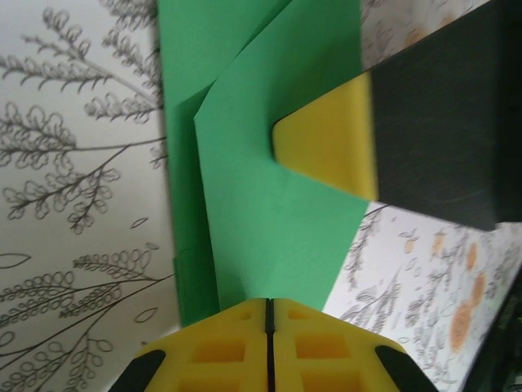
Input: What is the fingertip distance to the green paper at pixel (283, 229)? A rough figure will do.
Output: around 1 inch
